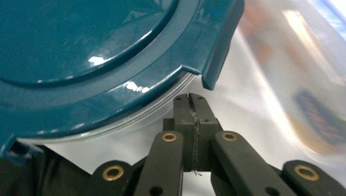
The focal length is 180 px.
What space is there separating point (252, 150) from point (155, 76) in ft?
0.161

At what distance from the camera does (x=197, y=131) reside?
7.8 cm

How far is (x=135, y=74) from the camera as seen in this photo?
0.082m

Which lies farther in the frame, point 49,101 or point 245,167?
point 49,101

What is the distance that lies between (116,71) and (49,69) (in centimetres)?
3.4

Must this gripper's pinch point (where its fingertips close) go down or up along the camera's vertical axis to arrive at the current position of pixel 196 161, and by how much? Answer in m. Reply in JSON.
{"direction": "down", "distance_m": 0.021}

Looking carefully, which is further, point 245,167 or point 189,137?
point 189,137

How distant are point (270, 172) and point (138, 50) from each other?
73mm

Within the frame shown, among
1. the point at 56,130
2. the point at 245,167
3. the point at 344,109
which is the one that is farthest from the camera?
the point at 344,109

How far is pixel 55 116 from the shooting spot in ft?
0.260

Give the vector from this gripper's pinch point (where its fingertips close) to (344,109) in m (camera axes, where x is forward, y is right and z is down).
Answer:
(0.052, 0.151, 0.005)

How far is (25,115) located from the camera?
0.081m

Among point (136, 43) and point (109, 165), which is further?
point (136, 43)

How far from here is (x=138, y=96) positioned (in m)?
0.078

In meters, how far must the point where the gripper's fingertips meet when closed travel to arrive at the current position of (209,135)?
0.038

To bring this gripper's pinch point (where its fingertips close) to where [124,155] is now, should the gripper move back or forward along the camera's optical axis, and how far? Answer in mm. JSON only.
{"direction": "forward", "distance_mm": 52}

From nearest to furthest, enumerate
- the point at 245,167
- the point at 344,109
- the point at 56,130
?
the point at 245,167 → the point at 56,130 → the point at 344,109

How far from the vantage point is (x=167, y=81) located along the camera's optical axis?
0.079 m

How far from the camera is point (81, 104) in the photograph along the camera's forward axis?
3.14 inches

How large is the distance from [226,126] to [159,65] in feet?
0.375

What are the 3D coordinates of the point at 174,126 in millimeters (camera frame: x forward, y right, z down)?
(80, 1, 13)

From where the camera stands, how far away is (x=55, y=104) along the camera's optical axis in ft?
0.269

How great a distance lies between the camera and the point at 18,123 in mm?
80

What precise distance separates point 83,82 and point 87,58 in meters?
0.012

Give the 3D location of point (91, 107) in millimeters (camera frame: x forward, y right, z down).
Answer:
(79, -36, 4)

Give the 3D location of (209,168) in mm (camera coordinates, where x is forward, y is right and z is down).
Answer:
(77, 16, 31)

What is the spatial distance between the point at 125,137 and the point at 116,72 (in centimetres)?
9.7
